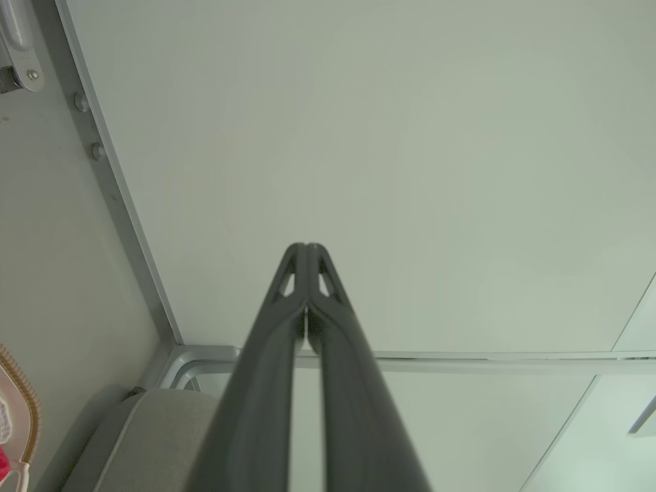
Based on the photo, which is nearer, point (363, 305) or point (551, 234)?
point (551, 234)

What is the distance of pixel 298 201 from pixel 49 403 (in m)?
0.591

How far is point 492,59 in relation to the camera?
0.519 metres

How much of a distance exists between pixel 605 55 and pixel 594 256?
391 mm

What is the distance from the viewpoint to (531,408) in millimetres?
1018

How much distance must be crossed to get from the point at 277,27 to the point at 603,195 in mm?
647

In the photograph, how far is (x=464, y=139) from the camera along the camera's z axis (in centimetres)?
59.0

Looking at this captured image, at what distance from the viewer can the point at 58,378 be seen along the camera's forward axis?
1.874ft

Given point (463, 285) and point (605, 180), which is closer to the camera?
point (605, 180)

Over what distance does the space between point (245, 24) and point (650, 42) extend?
0.609 meters

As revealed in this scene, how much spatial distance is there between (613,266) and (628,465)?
94.5 cm

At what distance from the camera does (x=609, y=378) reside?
3.012 ft

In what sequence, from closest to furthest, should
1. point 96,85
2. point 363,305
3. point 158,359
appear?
point 96,85
point 363,305
point 158,359

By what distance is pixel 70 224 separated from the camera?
0.598 metres

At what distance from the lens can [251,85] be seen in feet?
1.805

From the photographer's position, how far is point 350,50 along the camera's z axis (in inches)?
20.52

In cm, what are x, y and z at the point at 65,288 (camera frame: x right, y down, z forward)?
(-49.7, 8.2, 58.8)

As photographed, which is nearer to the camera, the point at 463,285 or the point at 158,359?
the point at 463,285

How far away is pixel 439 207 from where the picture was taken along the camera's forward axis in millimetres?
668

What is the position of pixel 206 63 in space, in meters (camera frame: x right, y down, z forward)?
(-0.201, -0.307, 0.530)

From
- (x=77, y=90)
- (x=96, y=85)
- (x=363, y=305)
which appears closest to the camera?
(x=96, y=85)

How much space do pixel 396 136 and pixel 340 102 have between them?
115mm

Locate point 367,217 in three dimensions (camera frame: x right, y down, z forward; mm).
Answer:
(82, -59, 691)
